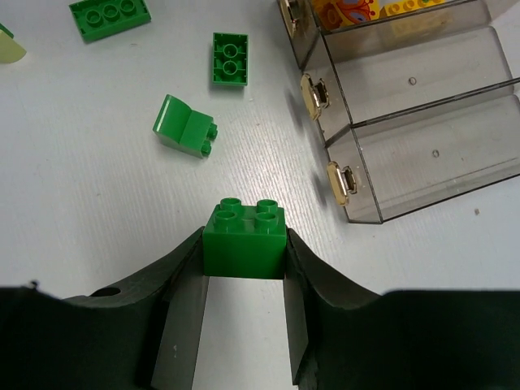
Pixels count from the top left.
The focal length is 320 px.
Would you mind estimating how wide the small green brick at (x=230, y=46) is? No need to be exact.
I'd estimate 3 cm.
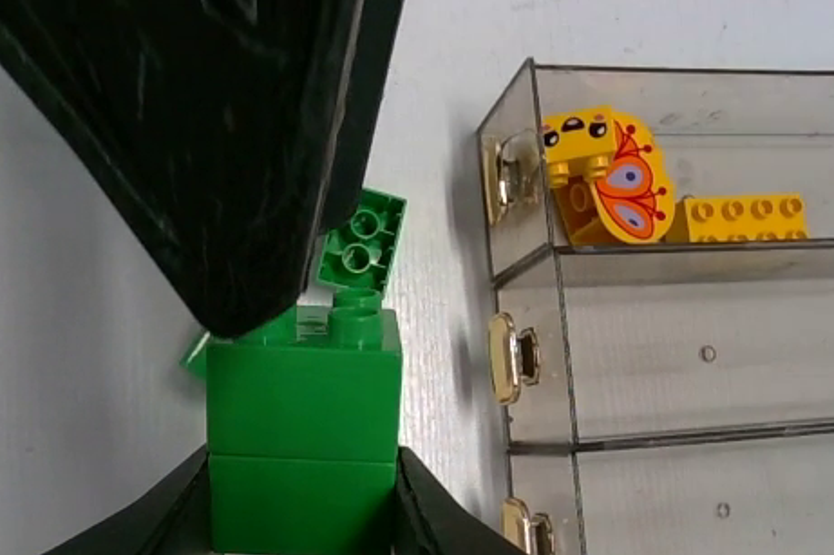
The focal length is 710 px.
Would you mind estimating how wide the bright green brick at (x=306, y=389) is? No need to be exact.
I'd estimate 3 cm.
